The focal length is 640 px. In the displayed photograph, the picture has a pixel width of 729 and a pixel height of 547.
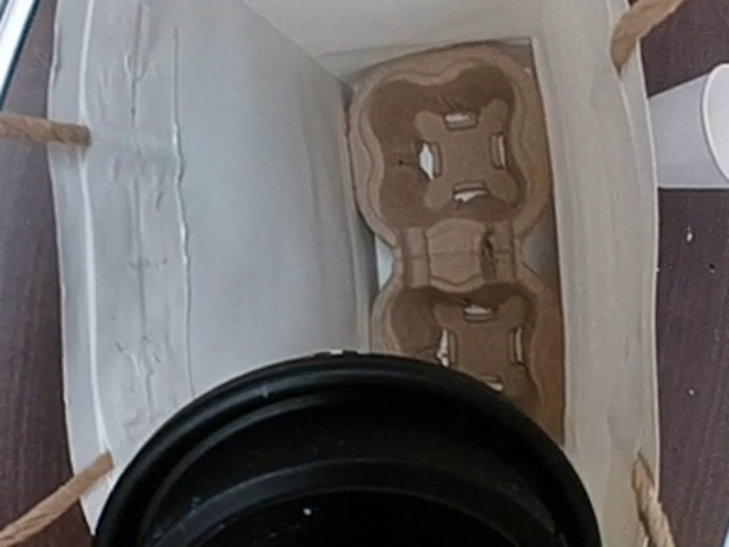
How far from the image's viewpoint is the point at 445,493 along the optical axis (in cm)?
8.1

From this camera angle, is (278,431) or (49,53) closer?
(278,431)

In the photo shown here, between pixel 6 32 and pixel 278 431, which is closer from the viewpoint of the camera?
pixel 278 431

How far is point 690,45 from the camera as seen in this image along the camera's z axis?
1.706ft

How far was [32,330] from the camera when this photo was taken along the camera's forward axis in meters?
0.299

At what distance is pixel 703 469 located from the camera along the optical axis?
530mm

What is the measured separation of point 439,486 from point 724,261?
1.843ft

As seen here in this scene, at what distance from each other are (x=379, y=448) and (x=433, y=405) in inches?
0.52

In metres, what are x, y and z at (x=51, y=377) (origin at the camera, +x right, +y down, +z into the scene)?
(-0.163, 0.055, 0.303)

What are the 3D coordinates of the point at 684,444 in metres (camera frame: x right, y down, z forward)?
(0.292, 0.155, 0.514)

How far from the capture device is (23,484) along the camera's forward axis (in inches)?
11.61

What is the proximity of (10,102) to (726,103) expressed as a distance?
442 millimetres

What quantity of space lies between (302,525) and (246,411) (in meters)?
0.019

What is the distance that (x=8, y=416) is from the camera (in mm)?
293

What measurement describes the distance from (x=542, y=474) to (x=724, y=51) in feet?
2.027

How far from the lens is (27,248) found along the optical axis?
11.71 inches

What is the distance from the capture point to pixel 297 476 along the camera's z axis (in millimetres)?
80

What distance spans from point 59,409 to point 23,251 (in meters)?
0.085

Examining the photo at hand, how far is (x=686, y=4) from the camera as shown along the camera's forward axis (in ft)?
1.713

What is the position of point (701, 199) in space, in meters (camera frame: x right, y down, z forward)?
(0.306, -0.065, 0.519)
